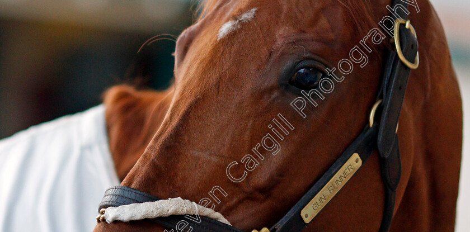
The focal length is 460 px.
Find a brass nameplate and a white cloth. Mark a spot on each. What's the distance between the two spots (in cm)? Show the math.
Brass nameplate: pixel (331, 188), depth ≈ 58.1 cm
White cloth: pixel (160, 211), depth ≈ 51.8 cm
Offset across the image ≈ 20.8 cm
Depth offset = 58.1 − 51.8 = 6.3 cm
Distance = √(offset across the image² + depth offset²) = √(20.8² + 6.3²) = 21.7 cm
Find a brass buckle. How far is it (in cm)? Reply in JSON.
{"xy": [399, 46], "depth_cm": 60.4}
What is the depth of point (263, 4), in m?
0.599
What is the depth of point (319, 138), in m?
0.581
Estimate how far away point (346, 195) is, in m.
0.597
